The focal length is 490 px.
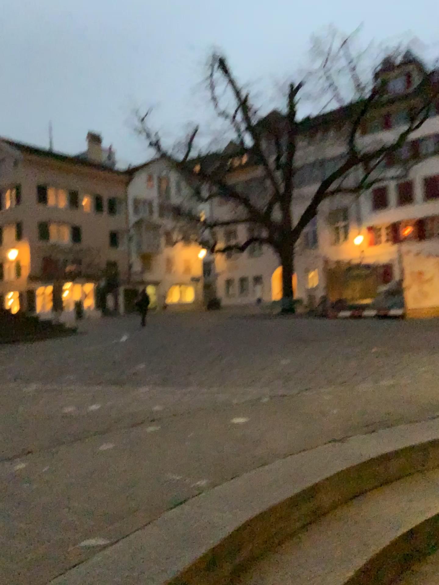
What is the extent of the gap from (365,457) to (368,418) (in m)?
0.78

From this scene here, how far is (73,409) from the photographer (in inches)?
161

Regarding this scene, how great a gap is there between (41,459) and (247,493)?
137cm

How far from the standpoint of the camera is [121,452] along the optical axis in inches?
109

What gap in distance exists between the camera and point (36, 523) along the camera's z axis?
5.97ft

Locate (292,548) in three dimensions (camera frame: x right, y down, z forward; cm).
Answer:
(27, 96, 179)

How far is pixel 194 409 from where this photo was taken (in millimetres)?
4027

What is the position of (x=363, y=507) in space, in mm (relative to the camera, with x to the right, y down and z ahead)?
(650, 992, 2188)

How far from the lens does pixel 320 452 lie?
252 centimetres

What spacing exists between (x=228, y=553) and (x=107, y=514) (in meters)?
0.54

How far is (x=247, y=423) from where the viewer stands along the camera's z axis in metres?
3.38

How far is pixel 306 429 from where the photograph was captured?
3.02 metres

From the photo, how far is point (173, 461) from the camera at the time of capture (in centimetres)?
251

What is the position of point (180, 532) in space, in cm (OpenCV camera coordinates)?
(-13, 84, 166)

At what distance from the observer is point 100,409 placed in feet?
13.4
